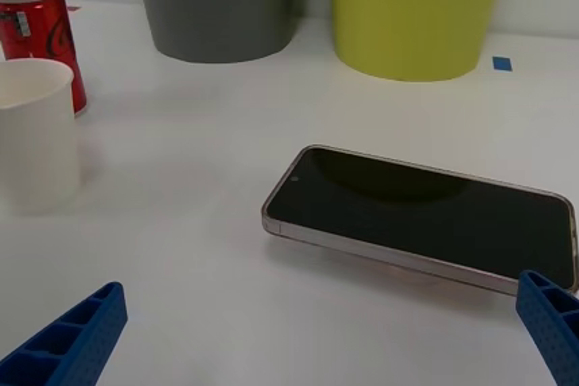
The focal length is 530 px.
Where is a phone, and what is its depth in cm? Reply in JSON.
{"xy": [421, 215], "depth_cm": 28.5}
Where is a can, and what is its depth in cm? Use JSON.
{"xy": [39, 41], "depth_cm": 39.8}
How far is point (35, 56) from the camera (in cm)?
40.0
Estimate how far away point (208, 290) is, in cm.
28.6
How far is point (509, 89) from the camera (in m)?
0.52
